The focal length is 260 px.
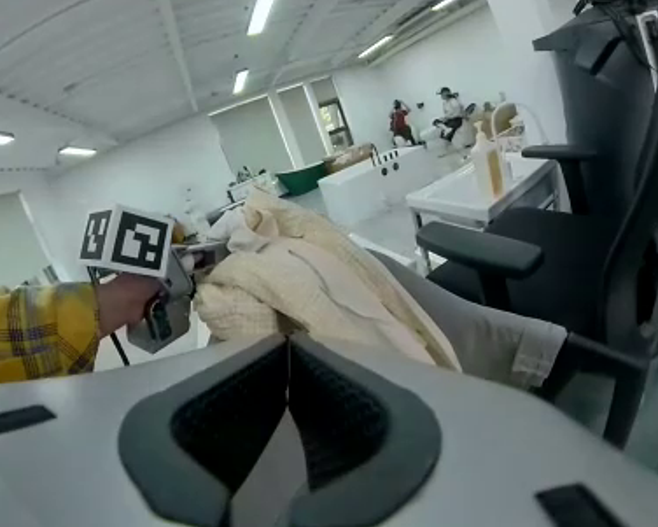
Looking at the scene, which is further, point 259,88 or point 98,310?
point 259,88

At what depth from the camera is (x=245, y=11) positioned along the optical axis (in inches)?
78.76

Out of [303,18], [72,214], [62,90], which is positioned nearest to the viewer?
[62,90]

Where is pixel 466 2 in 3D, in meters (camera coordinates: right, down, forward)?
(2.551, -4.163, 2.917)

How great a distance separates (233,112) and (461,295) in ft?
15.865

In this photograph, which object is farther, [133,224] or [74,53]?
[74,53]

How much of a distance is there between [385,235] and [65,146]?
188.57 inches

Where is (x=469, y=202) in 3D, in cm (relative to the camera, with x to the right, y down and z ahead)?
(56.8, -22.3, 99.5)

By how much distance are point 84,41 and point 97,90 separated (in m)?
1.161

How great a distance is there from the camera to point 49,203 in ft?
10.331

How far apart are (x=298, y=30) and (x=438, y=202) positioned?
3.761 m

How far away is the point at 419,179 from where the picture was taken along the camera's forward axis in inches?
137.58

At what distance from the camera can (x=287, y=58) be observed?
3647mm

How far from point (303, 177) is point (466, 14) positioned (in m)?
4.395

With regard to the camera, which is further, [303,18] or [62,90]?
[303,18]

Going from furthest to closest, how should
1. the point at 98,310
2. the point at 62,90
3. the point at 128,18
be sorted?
the point at 62,90 → the point at 128,18 → the point at 98,310

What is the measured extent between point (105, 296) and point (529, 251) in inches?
22.82

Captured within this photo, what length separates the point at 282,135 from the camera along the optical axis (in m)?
4.449

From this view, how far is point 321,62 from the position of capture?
4.055 meters

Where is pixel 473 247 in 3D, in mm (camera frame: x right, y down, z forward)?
(257, -20, 454)

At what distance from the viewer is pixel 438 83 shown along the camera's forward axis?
4.402 m

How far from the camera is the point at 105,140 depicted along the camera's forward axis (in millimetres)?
3104

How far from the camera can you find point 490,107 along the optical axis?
395.2 cm
